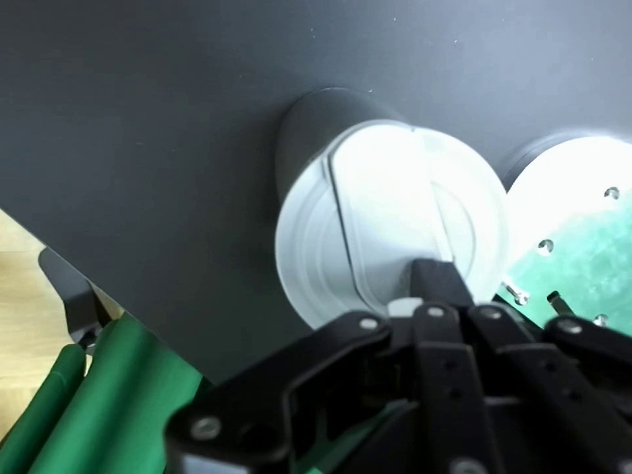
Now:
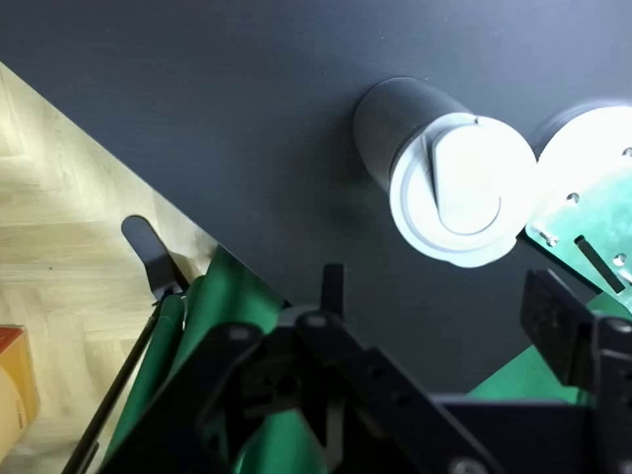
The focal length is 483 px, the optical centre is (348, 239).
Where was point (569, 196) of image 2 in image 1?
[542, 244]
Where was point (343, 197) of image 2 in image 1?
[264, 235]
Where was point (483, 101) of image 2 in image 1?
[438, 121]
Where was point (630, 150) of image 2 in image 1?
[613, 191]
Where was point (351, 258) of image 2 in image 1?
[274, 311]
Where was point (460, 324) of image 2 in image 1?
hidden
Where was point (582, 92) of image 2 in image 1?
[558, 119]
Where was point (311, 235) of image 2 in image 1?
[222, 281]
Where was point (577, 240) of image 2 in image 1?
[551, 297]
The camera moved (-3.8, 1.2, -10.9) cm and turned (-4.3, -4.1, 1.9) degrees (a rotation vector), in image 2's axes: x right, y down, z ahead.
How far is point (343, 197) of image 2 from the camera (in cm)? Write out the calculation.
Match in image 1: (264, 235)
Lens distortion: small
Corrected for the turn = (264, 235) rotated by (4.3, 4.1, -1.9) degrees = (298, 201)
Shift in x = 298 - 343 = -45 px
Pixels from centre = 298 - 348 = -50 px
Depth = (focal length * move right - pixels from centre * move ahead) / shift = (483 * (-3.8) - (-50) * (-10.9)) / (-45) = (-1835.4 - 545) / (-45) = -2380.4 / (-45) = 52.9 cm
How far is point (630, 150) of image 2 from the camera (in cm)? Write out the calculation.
Match in image 1: (613, 191)
Lens distortion: small
Corrected for the turn = (613, 191) rotated by (4.3, 4.1, -1.9) degrees = (661, 141)
Shift in x = 661 - 630 = 31 px
Pixels from centre = 661 - 348 = 313 px
Depth = (focal length * move right - pixels from centre * move ahead) / shift = (483 * (-3.8) - 313 * (-10.9)) / 31 = (-1835.4 - (-3411.7)) / 31 = 1576.3 / 31 = 50.8 cm
